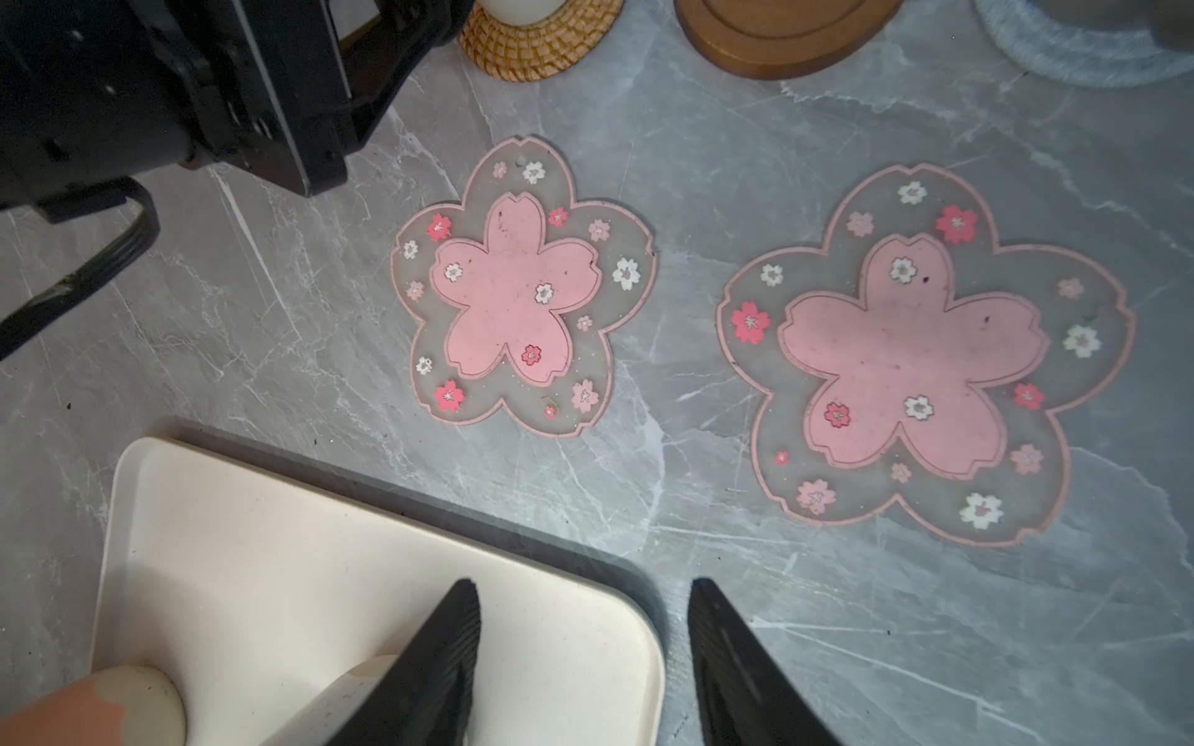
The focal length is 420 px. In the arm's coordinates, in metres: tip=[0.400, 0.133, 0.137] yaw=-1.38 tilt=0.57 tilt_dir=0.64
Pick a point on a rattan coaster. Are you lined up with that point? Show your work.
Rattan coaster: pixel (516, 53)
Spot straight below the gripper: (642, 476)
Offset right in the image ≈ -0.066 m
Offset up in the image ≈ 0.213 m
Image right, in the arm's axes = (cos(yaw), sin(yaw)) = (cos(-1.38), sin(-1.38)) = (0.190, -0.982)
Image up, in the arm's axes = (-sin(yaw), cos(yaw)) = (0.982, 0.190)
Move = offset right × image right + offset up × image up = -0.066 × (0.190, -0.982) + 0.213 × (0.982, 0.190) = (0.197, 0.105) m
Target = tip + move = (0.400, 0.133) + (0.197, 0.105) = (0.597, 0.238) m
Length of the move = √(0.197² + 0.105²) = 0.223 m
Lined up (within 0.02 m)? 0.223 ≥ 0.02, so no
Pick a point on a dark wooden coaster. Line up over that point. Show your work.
Dark wooden coaster: pixel (768, 40)
Spot straight below the gripper: (642, 476)
Offset right in the image ≈ 0.062 m
Offset up in the image ≈ 0.193 m
Image right, in the arm's axes = (cos(yaw), sin(yaw)) = (cos(-1.38), sin(-1.38)) = (0.190, -0.982)
Image up, in the arm's axes = (-sin(yaw), cos(yaw)) = (0.982, 0.190)
Move = offset right × image right + offset up × image up = 0.062 × (0.190, -0.982) + 0.193 × (0.982, 0.190) = (0.201, -0.024) m
Target = tip + move = (0.400, 0.133) + (0.201, -0.024) = (0.601, 0.109) m
Length of the move = √(0.201² + (-0.024)²) = 0.202 m
Lined up already (within 0.02 m)? 0.202 ≥ 0.02, so no
